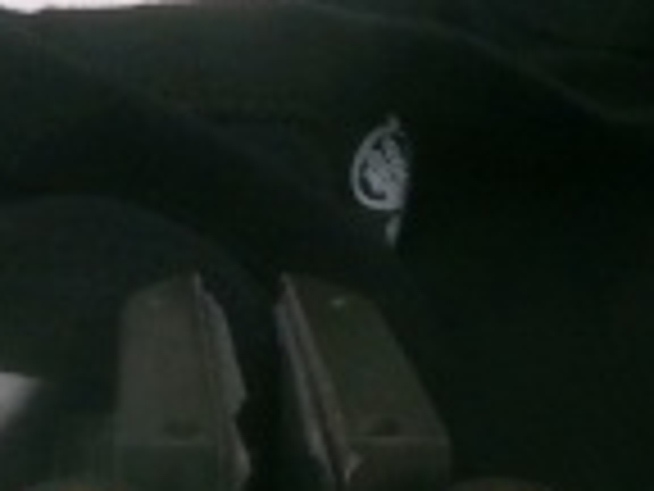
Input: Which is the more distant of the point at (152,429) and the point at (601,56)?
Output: the point at (601,56)
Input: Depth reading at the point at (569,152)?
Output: roughly 21 cm
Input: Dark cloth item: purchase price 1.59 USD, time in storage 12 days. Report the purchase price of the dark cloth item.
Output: The purchase price of the dark cloth item is 1.59 USD.
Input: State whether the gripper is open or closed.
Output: It's open.
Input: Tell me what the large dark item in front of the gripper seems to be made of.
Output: It seems to be made of soft fabric.
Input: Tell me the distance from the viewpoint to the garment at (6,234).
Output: roughly 11 cm
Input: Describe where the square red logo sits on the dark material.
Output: The logo isn't square or red; it is a rounded whitish mark, located above and to the right of the gripper jaws.
